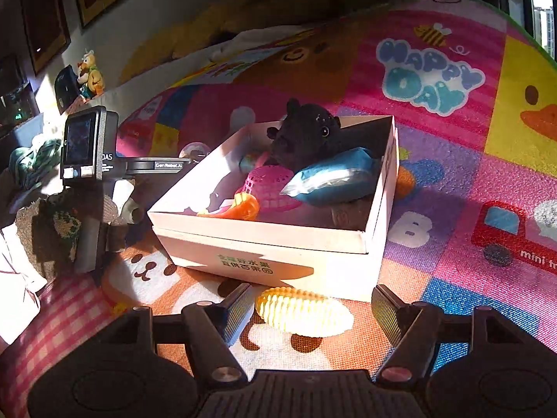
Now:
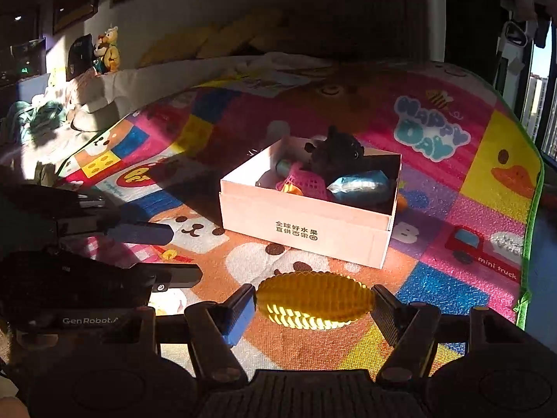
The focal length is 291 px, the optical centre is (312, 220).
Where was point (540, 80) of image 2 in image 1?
[543, 11]
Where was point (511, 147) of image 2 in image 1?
[539, 81]
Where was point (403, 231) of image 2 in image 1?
[408, 228]
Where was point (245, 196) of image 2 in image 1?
[177, 229]
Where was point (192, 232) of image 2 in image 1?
[144, 274]
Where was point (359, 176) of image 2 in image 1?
[326, 164]
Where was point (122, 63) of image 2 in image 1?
[107, 84]
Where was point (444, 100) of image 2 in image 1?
[439, 34]
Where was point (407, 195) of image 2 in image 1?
[413, 168]
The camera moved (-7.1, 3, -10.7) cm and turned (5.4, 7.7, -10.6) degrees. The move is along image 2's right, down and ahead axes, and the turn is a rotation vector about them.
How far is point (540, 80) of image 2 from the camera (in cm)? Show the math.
Match in image 1: (543, 11)
Lens distortion: too large to triangulate
Depth by eye ≈ 218.5 cm
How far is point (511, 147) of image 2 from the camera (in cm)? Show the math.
Match in image 1: (539, 81)
Lens distortion: too large to triangulate
Depth by eye ≈ 43.0 cm
